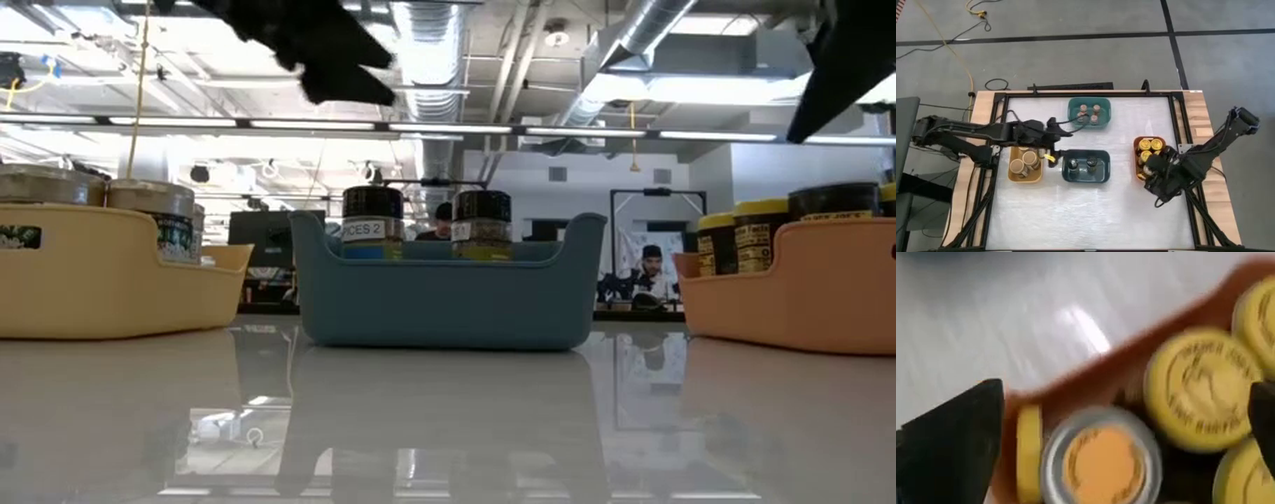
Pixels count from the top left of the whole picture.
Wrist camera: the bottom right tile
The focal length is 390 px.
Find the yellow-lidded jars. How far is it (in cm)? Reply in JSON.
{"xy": [1201, 390], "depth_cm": 16.1}
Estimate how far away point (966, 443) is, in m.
0.080
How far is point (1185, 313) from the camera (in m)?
0.239
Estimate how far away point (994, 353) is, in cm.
27.0
